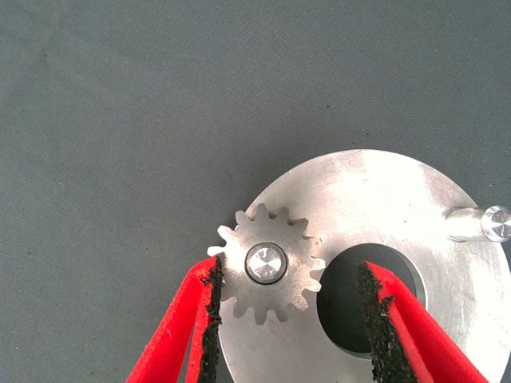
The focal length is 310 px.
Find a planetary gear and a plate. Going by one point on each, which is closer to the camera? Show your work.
Planetary gear: at (267, 263), depth ≈ 9.5 cm
Plate: at (383, 200), depth ≈ 13.8 cm
Depths: 9.5 < 13.8
Closer to the camera: planetary gear
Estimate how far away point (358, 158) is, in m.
0.138
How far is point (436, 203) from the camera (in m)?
0.139
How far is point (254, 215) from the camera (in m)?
0.101
